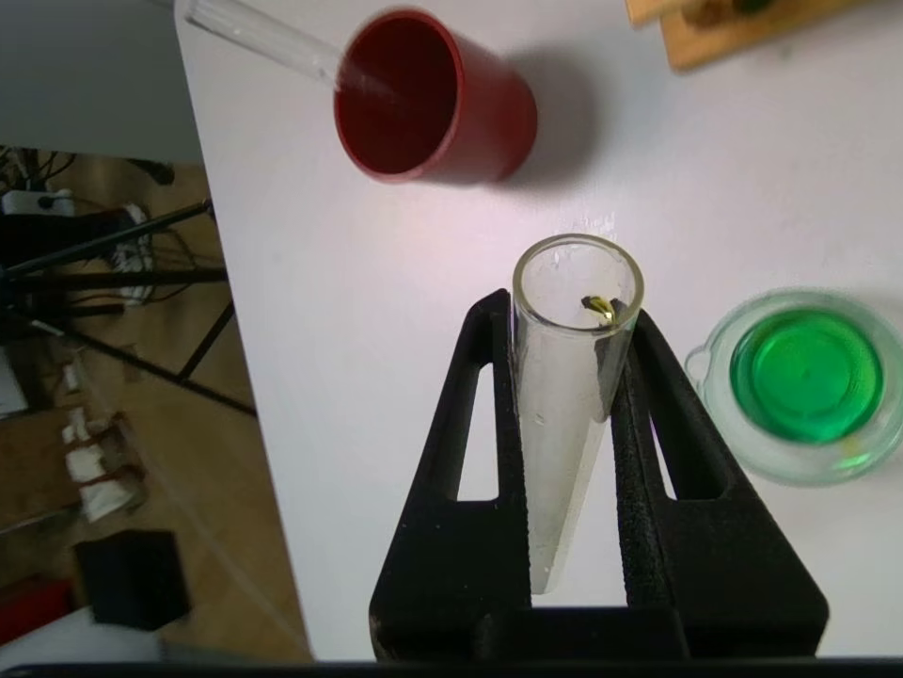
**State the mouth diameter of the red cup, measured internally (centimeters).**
About 7.6 cm

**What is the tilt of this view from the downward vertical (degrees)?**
About 36°

